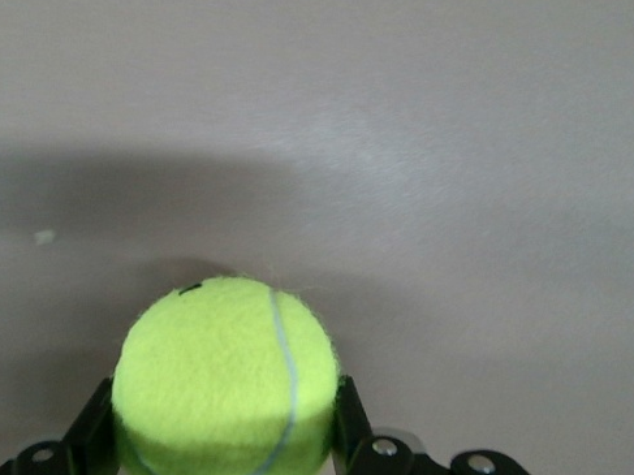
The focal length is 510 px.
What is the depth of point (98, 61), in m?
0.184
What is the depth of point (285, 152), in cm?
19.0
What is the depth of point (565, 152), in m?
0.195
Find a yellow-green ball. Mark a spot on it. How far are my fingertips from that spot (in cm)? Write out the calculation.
Where the fingertips would meet: pixel (227, 400), depth ~ 16.4 cm
Yellow-green ball: pixel (227, 376), depth ~ 12.4 cm
Ahead = object depth - fingertip depth = 12.4 - 16.4 = -4.0 cm
Right of the fingertips ~ 0.3 cm
Down from the fingertips ~ -2.0 cm
Total distance = sqrt(ahead**2 + right**2 + down**2) = sqrt((-4.0)**2 + 0.3**2 + (-2.0)**2) = 4.5 cm
